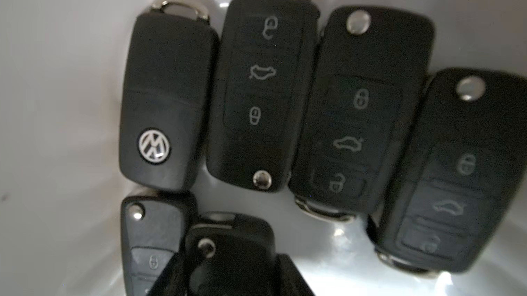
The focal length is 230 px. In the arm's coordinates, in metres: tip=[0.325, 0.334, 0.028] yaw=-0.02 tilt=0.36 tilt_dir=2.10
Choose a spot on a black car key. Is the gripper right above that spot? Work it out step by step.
Black car key: at (229, 282)
Spot straight below the gripper: (233, 263)
Offset right in the picture ~ 0.000 m
Offset up in the picture ~ 0.001 m
Picture right, in the arm's axes = (cos(yaw), sin(yaw)) = (cos(-0.02), sin(-0.02)) = (1.000, -0.020)
Picture up, in the arm's axes = (-sin(yaw), cos(yaw)) = (0.020, 1.000)
Move = offset right * picture right + offset up * picture up = 0.000 * (1.000, -0.020) + 0.001 * (0.020, 1.000) = (0.000, 0.001) m
Goal = tip + move = (0.325, 0.334) + (0.000, 0.001) = (0.325, 0.335) m
Length of the move = sqrt(0.000**2 + 0.001**2) = 0.001 m
Lined up (within 0.02 m)? 0.001 < 0.02, so yes
